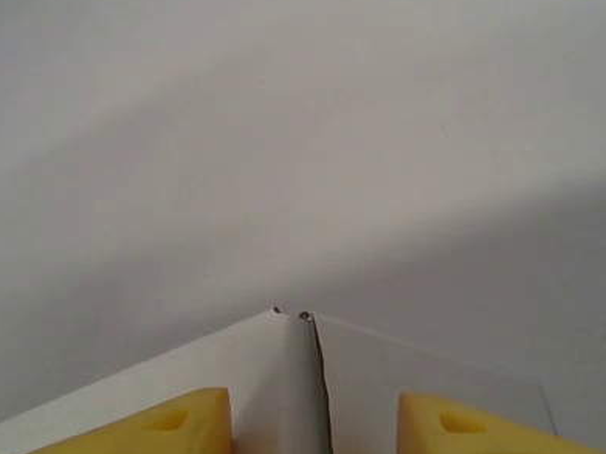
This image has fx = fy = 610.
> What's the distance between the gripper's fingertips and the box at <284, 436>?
14 mm.
